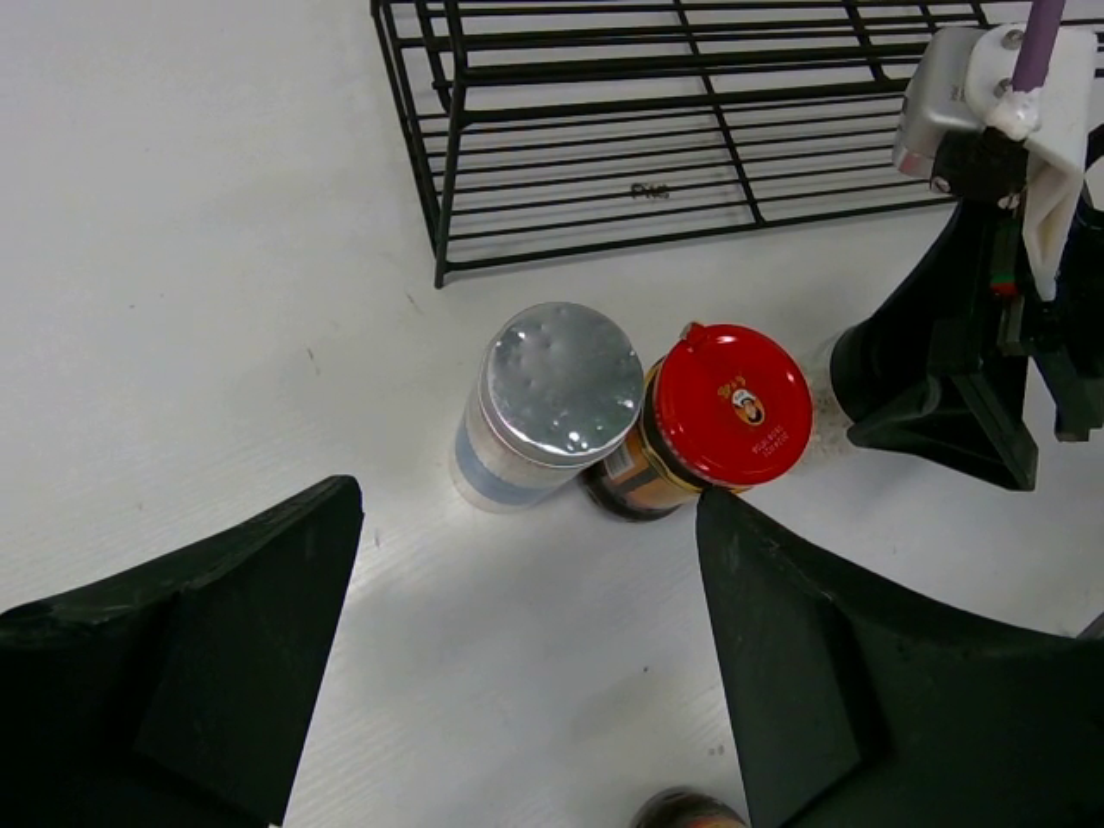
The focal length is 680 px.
Give your best guess for how wide the silver lid is.
A: 8.6 cm
B: 13.5 cm
C: 5.5 cm
D: 3.5 cm
Answer: C
How far is the red cap @ (733, 404) located from the silver lid @ (561, 388)?
A: 1.6 cm
B: 7.4 cm
C: 3.5 cm
D: 15.6 cm
Answer: B
distance from camera to the red cap?
A: 15.1 cm
B: 26.3 cm
Answer: B
Is the breadth of the red cap smaller than 10 cm?
A: No
B: Yes
Answer: B
